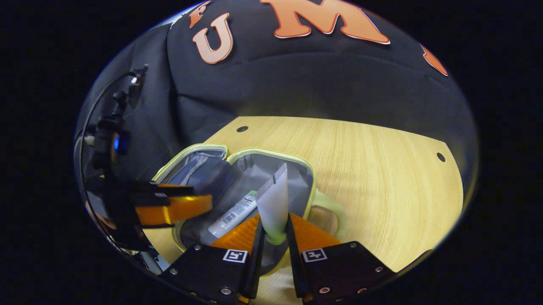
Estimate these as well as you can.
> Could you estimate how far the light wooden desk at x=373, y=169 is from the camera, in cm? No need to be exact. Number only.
28
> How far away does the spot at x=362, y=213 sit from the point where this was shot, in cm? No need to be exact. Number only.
21
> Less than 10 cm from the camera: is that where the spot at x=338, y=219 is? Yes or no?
no
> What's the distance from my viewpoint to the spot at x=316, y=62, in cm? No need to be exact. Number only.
32
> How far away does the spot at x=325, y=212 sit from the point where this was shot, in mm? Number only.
234
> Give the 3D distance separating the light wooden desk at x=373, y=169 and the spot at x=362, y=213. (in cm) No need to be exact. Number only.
14
